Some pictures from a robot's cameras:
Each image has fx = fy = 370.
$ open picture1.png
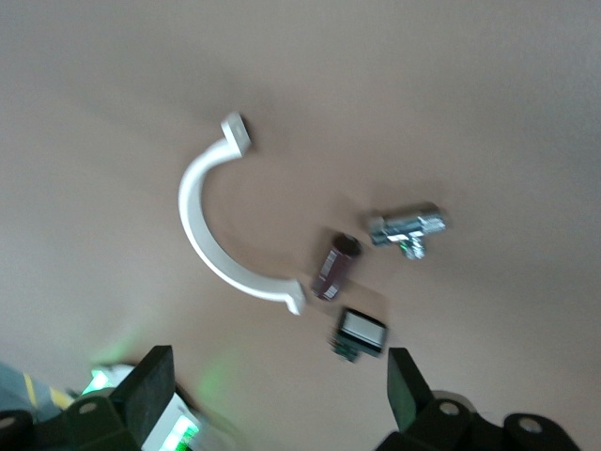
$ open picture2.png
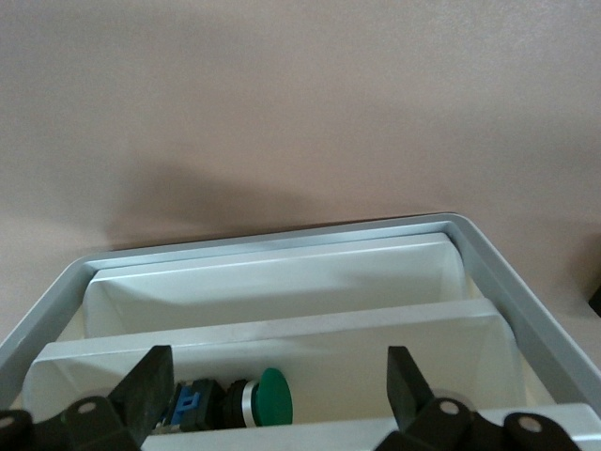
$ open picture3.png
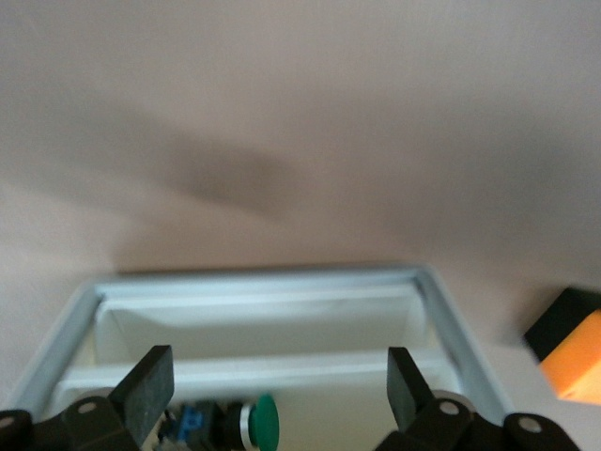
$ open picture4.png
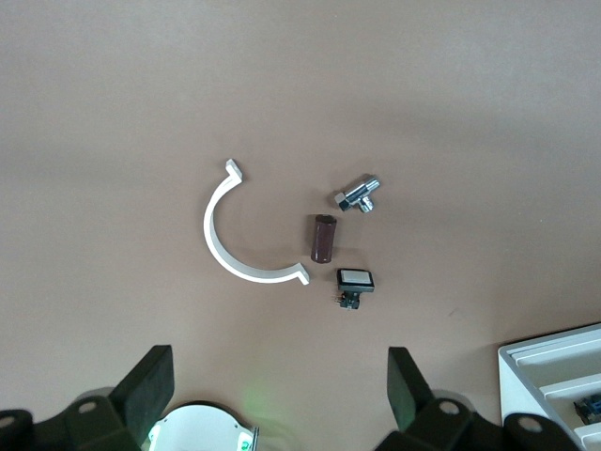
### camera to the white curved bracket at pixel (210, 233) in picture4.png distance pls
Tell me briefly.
48 centimeters or so.

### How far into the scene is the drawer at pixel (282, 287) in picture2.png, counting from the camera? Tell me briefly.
Close to 26 centimeters.

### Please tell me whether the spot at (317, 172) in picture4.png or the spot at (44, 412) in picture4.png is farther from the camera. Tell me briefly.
The more distant is the spot at (44, 412) in picture4.png.

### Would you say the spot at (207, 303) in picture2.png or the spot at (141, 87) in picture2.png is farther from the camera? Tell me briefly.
The spot at (207, 303) in picture2.png is more distant.

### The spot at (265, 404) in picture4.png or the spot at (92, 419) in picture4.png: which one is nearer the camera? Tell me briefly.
The spot at (92, 419) in picture4.png is in front.

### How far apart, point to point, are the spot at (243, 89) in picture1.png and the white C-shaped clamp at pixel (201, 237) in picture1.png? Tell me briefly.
They're about 15 centimeters apart.

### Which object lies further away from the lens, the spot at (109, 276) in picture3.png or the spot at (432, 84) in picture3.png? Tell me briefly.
The spot at (109, 276) in picture3.png is more distant.

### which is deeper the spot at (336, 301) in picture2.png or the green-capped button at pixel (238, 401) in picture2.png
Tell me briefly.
The spot at (336, 301) in picture2.png lies farther out.

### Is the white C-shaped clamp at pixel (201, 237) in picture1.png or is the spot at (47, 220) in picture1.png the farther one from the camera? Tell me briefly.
The spot at (47, 220) in picture1.png sits farther back.

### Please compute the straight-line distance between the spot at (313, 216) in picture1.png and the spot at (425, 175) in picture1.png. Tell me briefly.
Approximately 10 centimeters.

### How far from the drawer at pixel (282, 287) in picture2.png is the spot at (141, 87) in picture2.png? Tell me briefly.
Straight line: 16 centimeters.

